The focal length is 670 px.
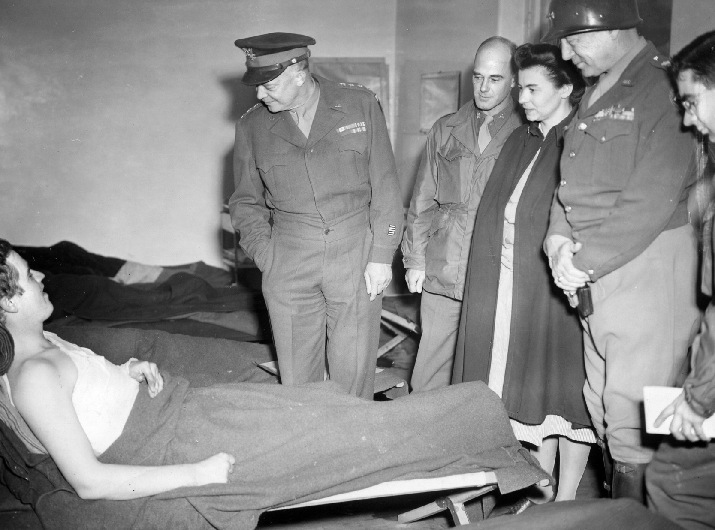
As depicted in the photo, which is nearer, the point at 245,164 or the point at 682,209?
the point at 682,209

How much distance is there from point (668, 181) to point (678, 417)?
73 centimetres

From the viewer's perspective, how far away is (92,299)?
4.35 m

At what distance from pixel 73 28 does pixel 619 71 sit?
17.1ft

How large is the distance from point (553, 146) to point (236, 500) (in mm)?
1696

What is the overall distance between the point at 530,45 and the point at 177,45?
4.33 metres

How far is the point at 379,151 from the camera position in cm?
291

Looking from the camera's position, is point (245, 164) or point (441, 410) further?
point (245, 164)

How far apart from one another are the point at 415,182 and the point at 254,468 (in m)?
1.48

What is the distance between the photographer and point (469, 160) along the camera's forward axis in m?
2.85

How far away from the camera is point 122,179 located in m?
6.16

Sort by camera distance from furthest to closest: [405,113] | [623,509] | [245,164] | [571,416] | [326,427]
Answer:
[405,113] > [245,164] > [571,416] > [326,427] > [623,509]

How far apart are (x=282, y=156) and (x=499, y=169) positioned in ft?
3.04

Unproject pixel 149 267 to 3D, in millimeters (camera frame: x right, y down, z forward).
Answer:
(-1644, 21, 5289)

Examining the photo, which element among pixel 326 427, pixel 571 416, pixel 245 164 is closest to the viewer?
pixel 326 427

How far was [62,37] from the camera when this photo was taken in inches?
232

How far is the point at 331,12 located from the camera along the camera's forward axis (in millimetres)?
6128

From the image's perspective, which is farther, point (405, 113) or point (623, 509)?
point (405, 113)

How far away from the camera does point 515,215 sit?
257cm

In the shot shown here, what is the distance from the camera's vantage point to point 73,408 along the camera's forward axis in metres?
1.92

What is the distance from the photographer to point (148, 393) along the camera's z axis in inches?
86.8

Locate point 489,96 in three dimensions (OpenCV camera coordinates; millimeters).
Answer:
(554, -707, 2811)

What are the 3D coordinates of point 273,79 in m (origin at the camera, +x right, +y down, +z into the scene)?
(-0.35, -0.76, 2.76)
